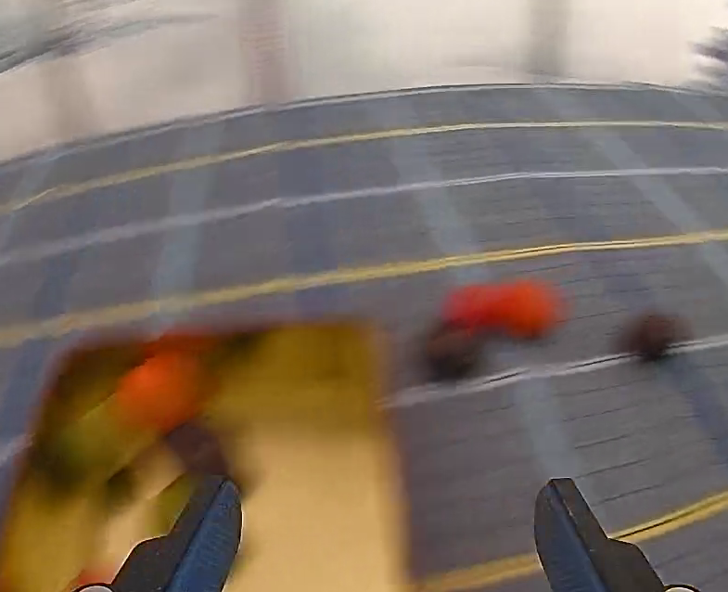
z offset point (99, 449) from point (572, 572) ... 166 mm
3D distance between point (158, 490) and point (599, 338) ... 269 mm
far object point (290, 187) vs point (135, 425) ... point (290, 187)
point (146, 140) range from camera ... 595 mm
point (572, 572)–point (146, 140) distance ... 624 mm
